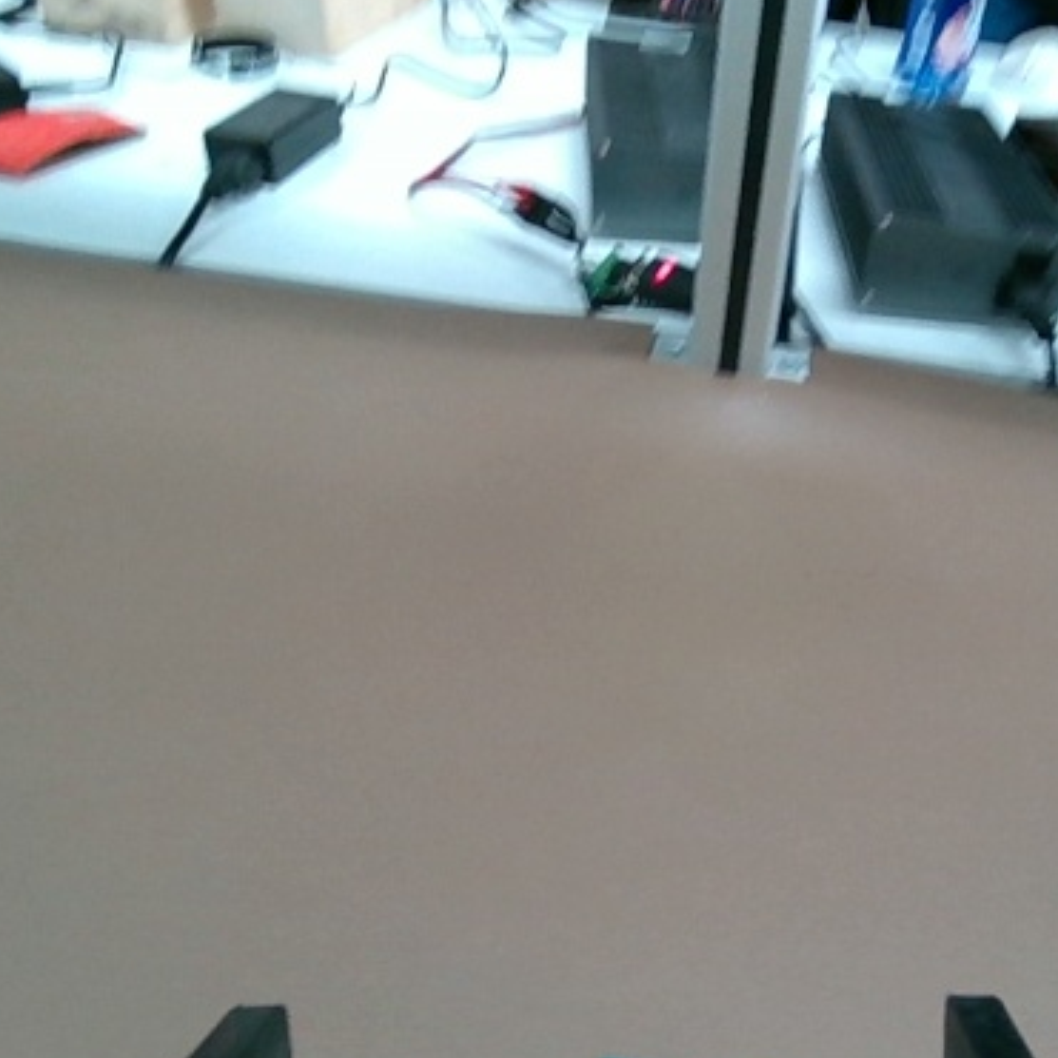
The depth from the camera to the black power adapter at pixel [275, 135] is 661 mm.
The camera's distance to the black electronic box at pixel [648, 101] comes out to 683 mm.
